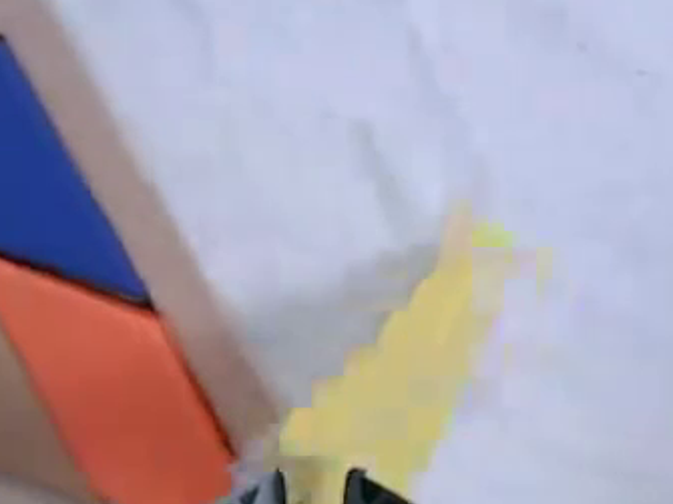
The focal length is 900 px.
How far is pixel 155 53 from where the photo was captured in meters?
0.164

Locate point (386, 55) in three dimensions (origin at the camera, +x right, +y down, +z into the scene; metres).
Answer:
(0.009, -0.035, 0.165)

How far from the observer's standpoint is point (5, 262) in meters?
0.159

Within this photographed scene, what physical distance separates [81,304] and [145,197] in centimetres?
2.2

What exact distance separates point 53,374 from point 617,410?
0.105 m

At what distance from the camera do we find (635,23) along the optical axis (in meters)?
0.167

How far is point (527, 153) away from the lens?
0.168 metres

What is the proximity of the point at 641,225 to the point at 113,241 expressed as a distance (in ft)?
0.316

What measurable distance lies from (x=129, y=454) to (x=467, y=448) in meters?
0.063

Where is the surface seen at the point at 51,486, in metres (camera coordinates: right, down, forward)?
(-0.052, 0.043, 0.163)

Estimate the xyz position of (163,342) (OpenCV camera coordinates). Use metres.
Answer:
(-0.031, 0.016, 0.160)

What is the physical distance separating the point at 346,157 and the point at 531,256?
3.9 cm

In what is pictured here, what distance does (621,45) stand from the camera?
167 millimetres

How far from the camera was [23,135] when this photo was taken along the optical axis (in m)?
0.159

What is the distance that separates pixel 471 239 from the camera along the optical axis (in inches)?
6.62

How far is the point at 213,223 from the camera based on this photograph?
166mm

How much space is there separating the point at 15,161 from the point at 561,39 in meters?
0.098

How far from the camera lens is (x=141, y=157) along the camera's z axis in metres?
0.165
